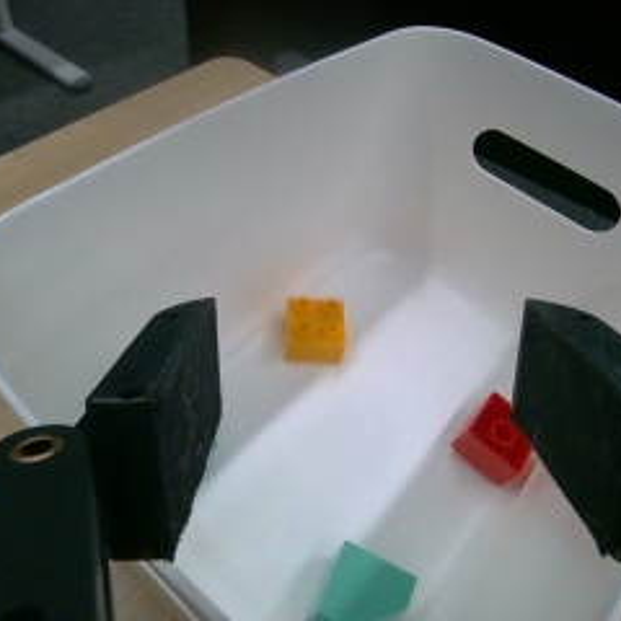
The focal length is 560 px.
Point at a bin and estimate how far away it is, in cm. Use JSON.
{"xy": [60, 234], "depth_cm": 17.6}
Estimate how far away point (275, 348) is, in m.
0.314
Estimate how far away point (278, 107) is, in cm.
22.9
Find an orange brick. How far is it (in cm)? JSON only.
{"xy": [316, 327], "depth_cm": 30.5}
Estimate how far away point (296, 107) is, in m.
0.239
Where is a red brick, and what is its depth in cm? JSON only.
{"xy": [490, 435], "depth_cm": 27.2}
